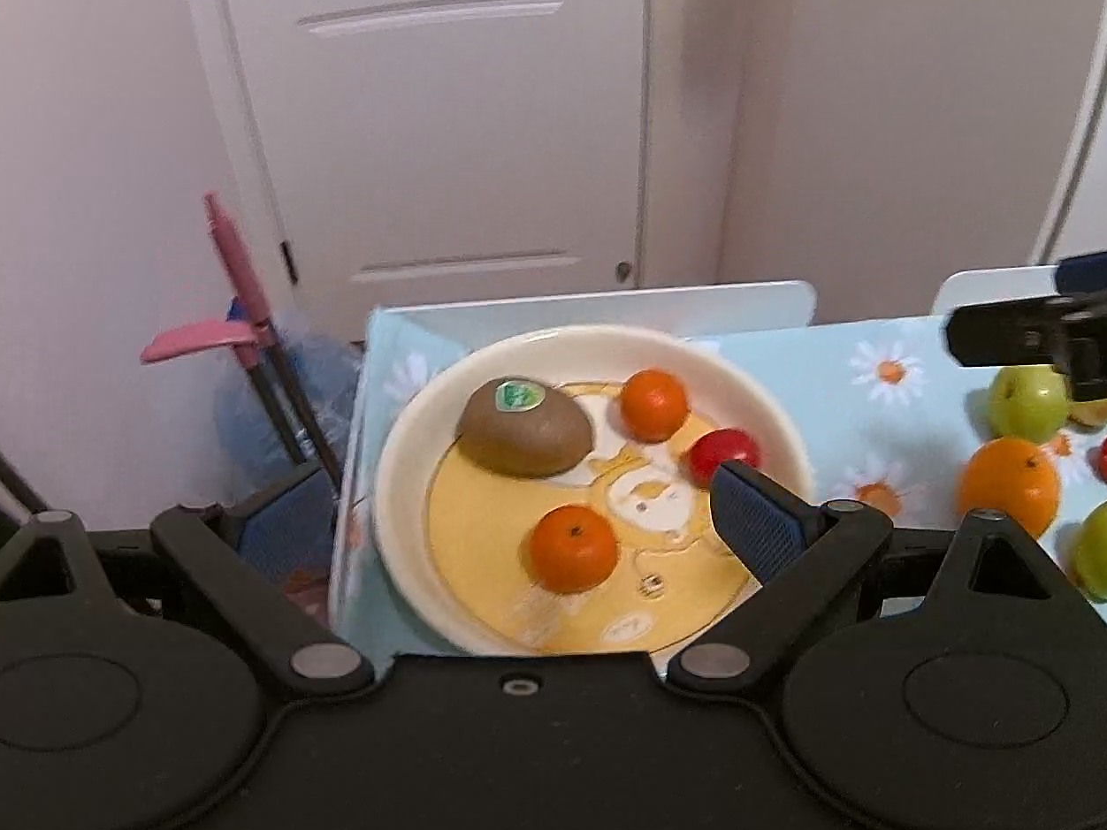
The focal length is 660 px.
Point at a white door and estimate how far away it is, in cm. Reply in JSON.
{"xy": [440, 2], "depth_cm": 106.2}
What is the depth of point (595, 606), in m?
0.271
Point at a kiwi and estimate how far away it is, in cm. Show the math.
Location: (524, 428)
Endpoints: (459, 419), (594, 437)
Size in the image = √((594 - 459)² + (437 - 419)²) = 136 px
Actual size ≈ 6.7 cm
Depth = focal length × actual size / size in the image = 660 × 6.7 / 136 = 32.5 cm
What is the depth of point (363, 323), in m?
1.524
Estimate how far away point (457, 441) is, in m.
0.341
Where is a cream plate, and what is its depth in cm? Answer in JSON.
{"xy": [405, 443], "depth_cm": 31.5}
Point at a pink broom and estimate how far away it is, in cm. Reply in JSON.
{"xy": [237, 275], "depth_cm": 46.5}
